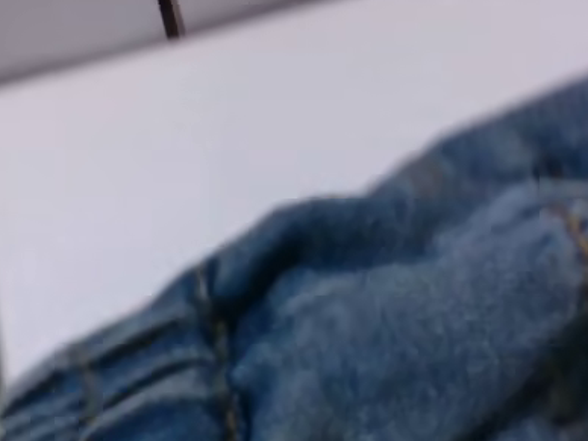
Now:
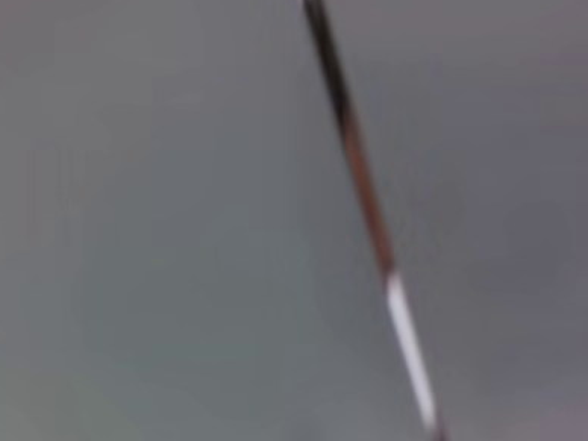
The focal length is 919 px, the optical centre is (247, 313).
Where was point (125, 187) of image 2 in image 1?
out of view
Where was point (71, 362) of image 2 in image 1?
out of view
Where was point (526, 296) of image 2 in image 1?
out of view
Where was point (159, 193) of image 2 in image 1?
out of view
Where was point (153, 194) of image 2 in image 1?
out of view
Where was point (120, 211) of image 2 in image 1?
out of view
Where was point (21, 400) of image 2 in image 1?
out of view
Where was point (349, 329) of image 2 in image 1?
out of view
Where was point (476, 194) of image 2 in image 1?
out of view
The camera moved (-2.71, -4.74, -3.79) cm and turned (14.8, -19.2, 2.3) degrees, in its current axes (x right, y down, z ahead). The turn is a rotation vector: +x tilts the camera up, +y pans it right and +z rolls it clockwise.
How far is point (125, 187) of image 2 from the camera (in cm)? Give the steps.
Same point in image 1: out of view, so can't triangulate
Depth by eye ≈ 24.0 cm
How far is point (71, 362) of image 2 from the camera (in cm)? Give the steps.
Same point in image 1: out of view, so can't triangulate
Depth by eye ≈ 27.5 cm
